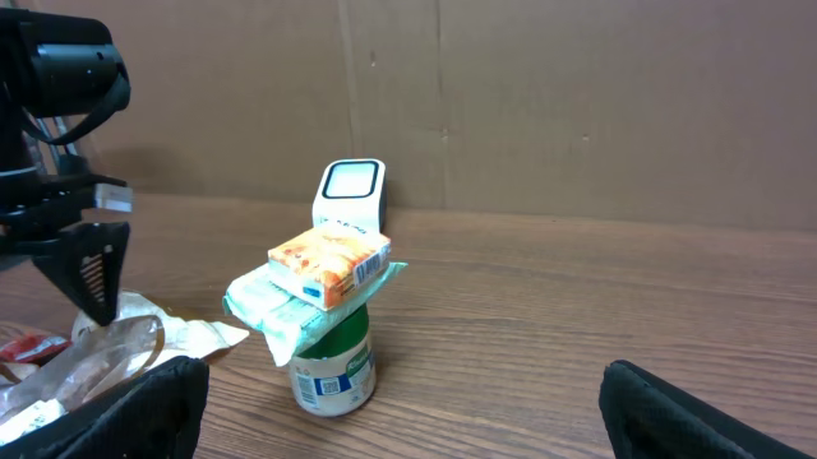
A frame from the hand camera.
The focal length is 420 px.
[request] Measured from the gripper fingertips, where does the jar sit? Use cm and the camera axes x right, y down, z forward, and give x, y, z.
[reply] (-5.0, 6.3, 19.5)
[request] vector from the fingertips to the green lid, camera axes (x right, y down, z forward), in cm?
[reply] (-4.0, 3.9, 19.5)
